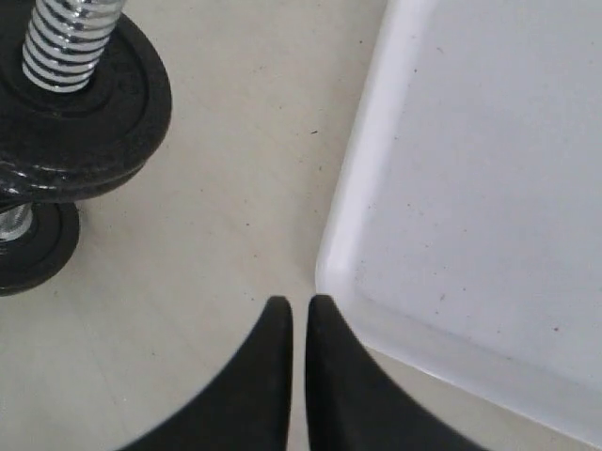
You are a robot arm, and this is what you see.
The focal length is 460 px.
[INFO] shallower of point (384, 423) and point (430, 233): point (384, 423)
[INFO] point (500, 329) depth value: 21.1 cm
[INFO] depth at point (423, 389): 22.8 cm
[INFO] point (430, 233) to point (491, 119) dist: 5.9 cm
